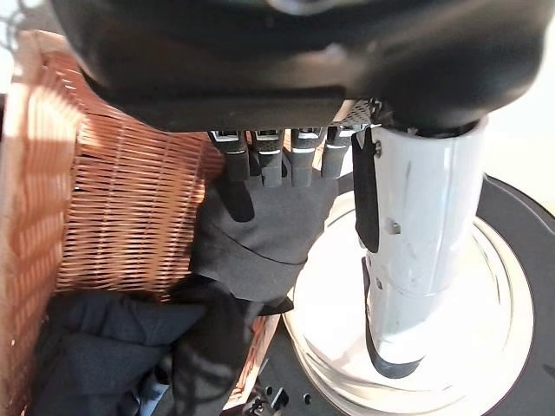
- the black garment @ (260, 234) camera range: 9 inches
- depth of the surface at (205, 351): 10 inches
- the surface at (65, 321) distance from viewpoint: 8 inches
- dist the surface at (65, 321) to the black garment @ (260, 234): 6 inches
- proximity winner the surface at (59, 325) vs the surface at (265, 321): the surface at (59, 325)
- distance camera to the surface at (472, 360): 9 inches
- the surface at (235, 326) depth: 11 inches
